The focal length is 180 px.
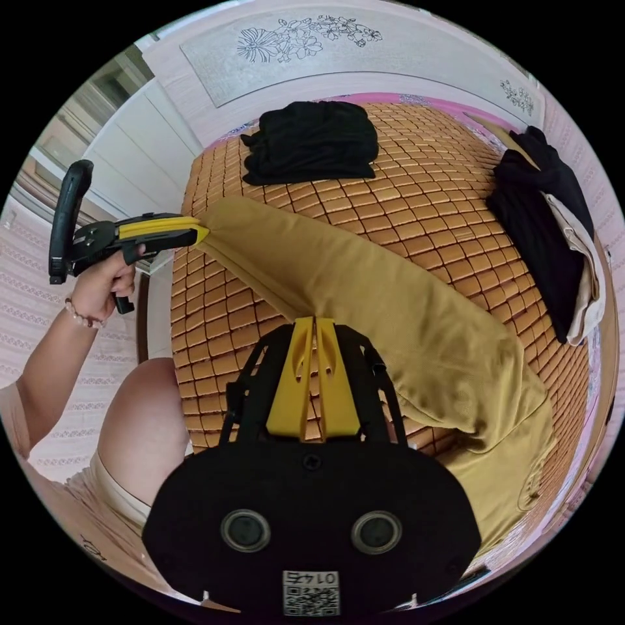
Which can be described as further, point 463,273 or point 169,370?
point 169,370

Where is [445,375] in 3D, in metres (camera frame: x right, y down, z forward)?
(0.143, 0.062, 0.160)

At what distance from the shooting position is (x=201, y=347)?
22.2 cm

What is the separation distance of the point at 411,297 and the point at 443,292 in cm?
3.9

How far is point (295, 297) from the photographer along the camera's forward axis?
20.6 cm

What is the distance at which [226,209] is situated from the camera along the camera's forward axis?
0.830ft

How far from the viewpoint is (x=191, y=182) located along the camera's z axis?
0.318 m

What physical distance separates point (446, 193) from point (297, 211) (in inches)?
9.58

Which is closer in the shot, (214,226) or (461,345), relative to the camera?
(461,345)

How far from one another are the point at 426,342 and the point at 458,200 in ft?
0.797

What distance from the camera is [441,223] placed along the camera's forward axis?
0.643 feet

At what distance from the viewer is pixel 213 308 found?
0.752ft

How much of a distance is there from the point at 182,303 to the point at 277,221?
0.193m

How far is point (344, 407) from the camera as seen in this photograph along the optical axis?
6.4cm

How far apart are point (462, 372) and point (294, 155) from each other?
1.226 feet

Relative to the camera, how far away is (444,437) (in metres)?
0.151

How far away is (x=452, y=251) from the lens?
187 millimetres

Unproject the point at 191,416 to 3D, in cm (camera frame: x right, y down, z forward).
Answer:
(-17.7, 14.3, 20.5)

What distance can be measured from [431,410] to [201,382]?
0.938ft

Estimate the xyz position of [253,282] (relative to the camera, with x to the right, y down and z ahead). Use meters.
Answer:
(-0.076, -0.045, 0.221)

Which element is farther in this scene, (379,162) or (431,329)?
(379,162)
